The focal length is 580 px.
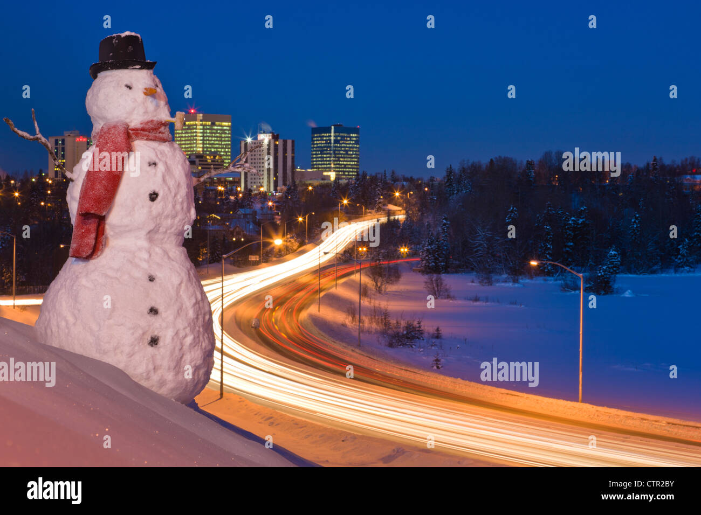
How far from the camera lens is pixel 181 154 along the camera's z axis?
32.0 feet

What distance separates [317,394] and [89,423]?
64.9 feet

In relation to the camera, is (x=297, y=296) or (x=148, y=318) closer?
(x=148, y=318)

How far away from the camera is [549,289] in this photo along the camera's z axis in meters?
73.1

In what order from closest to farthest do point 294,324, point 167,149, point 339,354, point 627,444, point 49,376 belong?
point 49,376 < point 167,149 < point 627,444 < point 339,354 < point 294,324

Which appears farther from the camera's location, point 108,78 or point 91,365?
point 108,78

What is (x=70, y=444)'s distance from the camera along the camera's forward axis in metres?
5.29

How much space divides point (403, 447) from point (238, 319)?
89.9 ft

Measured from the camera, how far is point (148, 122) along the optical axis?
9.45m

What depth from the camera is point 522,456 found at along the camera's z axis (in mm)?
17344

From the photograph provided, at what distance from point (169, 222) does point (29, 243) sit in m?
66.5

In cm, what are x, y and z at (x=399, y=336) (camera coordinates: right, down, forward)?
(348, 563, 4106)

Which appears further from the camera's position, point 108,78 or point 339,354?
point 339,354

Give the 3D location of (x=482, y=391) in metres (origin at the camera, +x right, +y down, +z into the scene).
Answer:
(6.18, 6.29, 27.02)

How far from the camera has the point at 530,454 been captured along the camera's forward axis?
1748cm

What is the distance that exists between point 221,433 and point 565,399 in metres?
22.8

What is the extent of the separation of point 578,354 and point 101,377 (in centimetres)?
3483

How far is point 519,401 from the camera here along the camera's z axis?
25.7 meters

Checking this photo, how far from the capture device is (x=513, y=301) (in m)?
62.5

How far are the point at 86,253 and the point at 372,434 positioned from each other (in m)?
13.5

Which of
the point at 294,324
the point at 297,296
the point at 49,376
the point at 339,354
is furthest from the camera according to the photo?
the point at 297,296

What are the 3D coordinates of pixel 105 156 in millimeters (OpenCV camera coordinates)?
(-3801, -1572, 8953)

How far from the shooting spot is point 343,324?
4672 centimetres
